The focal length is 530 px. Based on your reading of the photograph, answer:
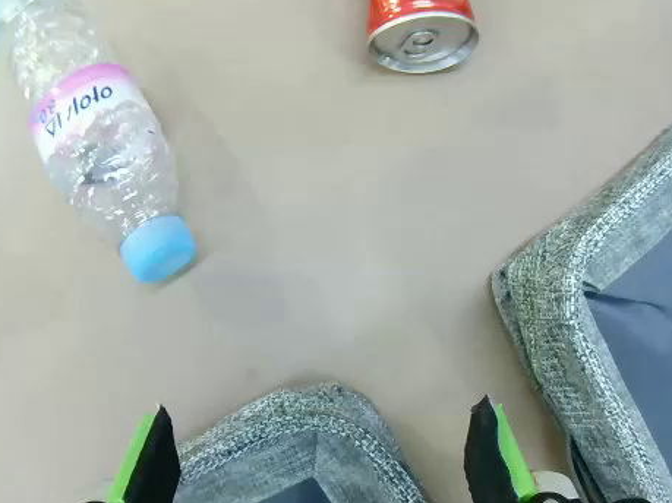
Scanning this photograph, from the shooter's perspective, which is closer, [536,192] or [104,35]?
[536,192]

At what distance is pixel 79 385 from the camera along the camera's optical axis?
9.60 inches

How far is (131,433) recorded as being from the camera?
0.780 ft

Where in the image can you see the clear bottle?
(101, 160)

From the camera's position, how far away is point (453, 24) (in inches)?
8.57

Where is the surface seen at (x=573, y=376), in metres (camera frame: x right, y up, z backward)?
(0.080, -0.041, -0.164)

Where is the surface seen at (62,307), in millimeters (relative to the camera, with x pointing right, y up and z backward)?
(-143, -28, -251)

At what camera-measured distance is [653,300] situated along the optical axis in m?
0.223

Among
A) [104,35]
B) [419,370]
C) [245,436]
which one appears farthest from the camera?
[104,35]

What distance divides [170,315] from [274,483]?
0.094m

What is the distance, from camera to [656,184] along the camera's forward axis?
15.6 centimetres

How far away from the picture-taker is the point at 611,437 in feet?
0.500

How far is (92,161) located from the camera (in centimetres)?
21.6

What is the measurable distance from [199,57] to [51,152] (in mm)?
97

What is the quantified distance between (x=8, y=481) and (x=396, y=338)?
0.228 m

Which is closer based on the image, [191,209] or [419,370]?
[419,370]

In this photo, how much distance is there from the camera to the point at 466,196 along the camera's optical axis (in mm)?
246

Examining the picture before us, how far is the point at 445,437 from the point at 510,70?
183mm
